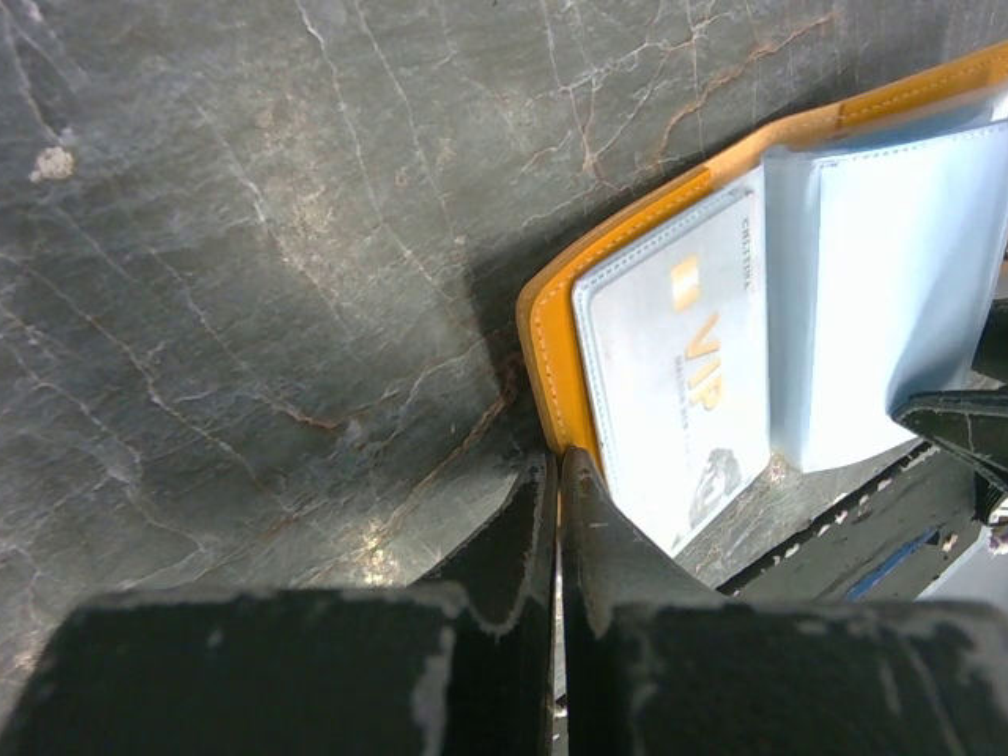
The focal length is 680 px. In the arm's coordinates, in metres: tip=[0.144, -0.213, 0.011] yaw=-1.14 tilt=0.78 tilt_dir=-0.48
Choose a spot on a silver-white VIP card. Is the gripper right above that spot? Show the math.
Silver-white VIP card: at (678, 378)
Where the gripper would land: (542, 453)
Gap right in the picture: about 0.031 m
Gap up in the picture: about 0.013 m
Picture right, in the arm's axes = (cos(yaw), sin(yaw)) = (cos(-1.14), sin(-1.14)) = (0.418, -0.909)
Picture up, in the arm's axes = (-sin(yaw), cos(yaw)) = (0.909, 0.418)
Move = gap right * picture right + gap up * picture up = 0.031 * (0.418, -0.909) + 0.013 * (0.909, 0.418) = (0.025, -0.023) m
Goal = tip + move = (0.144, -0.213) + (0.025, -0.023) = (0.169, -0.236) m
Distance to move = sqrt(0.025^2 + (-0.023)^2) = 0.034 m
Lined up (within 0.02 m)? 0.034 >= 0.02, so no
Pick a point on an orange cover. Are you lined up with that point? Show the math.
Orange cover: at (548, 339)
Where the gripper would land: (542, 453)
Gap right in the picture: about -0.006 m
Gap up in the picture: about 0.032 m
Picture right, in the arm's axes = (cos(yaw), sin(yaw)) = (cos(-1.14), sin(-1.14)) = (0.418, -0.909)
Picture up, in the arm's axes = (-sin(yaw), cos(yaw)) = (0.909, 0.418)
Move = gap right * picture right + gap up * picture up = -0.006 * (0.418, -0.909) + 0.032 * (0.909, 0.418) = (0.027, 0.019) m
Goal = tip + move = (0.144, -0.213) + (0.027, 0.019) = (0.171, -0.194) m
Distance to move = sqrt(0.027^2 + 0.019^2) = 0.033 m
Lined up (within 0.02 m)? 0.033 >= 0.02, so no
